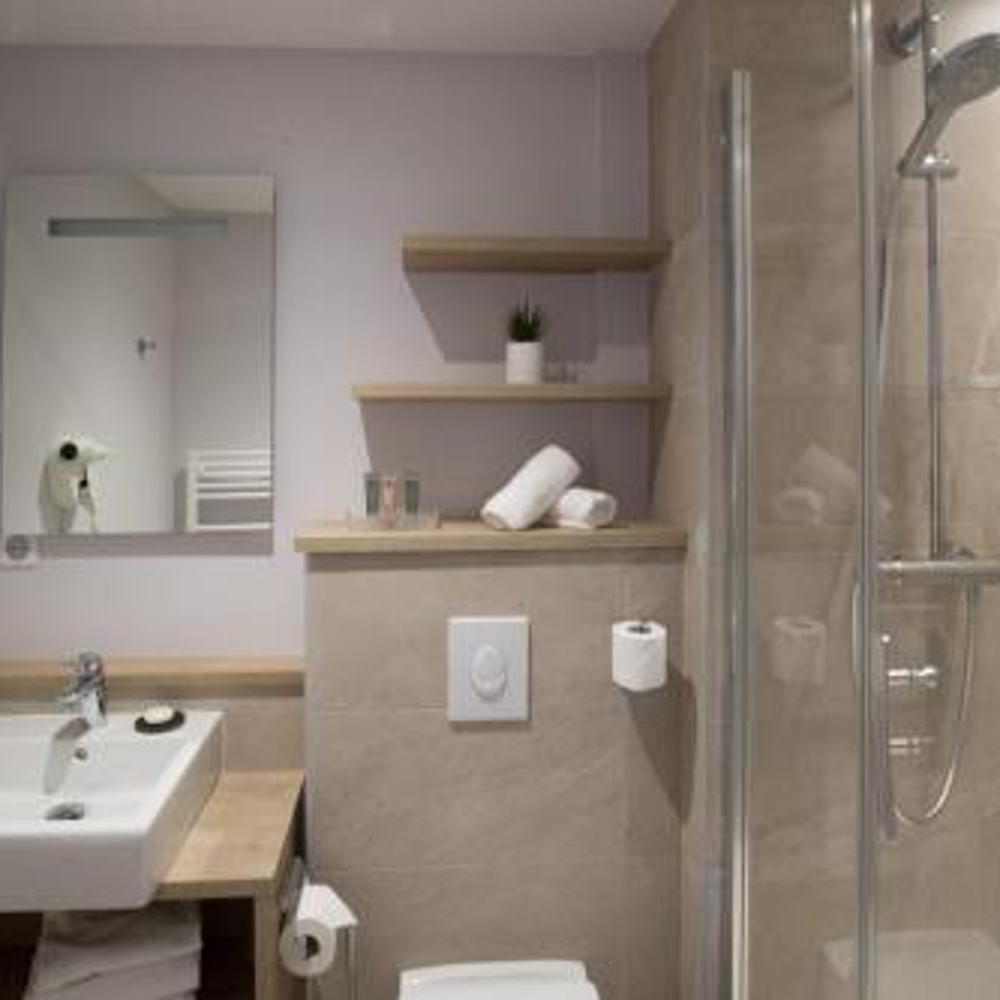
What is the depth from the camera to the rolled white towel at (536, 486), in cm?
200.2
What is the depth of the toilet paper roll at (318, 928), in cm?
171.3
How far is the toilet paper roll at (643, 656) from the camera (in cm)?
184.1
